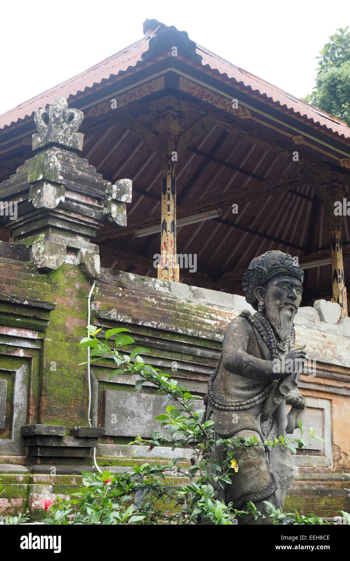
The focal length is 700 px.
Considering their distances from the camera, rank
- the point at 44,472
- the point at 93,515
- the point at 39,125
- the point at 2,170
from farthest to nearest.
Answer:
the point at 2,170, the point at 39,125, the point at 44,472, the point at 93,515

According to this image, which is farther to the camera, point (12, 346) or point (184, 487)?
point (12, 346)

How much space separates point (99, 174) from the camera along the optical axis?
6691 millimetres

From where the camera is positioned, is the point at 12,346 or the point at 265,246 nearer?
the point at 12,346

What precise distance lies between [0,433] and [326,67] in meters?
16.8

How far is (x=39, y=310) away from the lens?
595 centimetres

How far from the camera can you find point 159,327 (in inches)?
272

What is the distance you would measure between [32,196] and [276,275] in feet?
8.29

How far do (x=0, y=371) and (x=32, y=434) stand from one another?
1.87 feet

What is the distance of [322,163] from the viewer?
972 cm

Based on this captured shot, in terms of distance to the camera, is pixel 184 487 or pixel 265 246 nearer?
pixel 184 487

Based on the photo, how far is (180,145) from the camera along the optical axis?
29.0ft

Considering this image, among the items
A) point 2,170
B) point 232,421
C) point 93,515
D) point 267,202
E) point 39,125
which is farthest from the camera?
point 267,202

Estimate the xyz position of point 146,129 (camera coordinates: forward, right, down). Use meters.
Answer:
(8.79, -0.35, -1.89)

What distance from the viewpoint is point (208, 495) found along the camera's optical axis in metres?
3.94

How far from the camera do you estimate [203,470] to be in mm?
4250

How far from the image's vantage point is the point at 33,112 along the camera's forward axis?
780cm

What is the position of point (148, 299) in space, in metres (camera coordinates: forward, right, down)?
(7.00, -0.27, 0.19)

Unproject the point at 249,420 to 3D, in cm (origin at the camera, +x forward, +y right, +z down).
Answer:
(450, 48, 90)

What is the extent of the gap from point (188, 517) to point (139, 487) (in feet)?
1.14

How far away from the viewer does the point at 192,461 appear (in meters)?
4.32

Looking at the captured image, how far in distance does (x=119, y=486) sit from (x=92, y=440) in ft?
6.32

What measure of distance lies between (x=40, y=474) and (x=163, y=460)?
1528mm
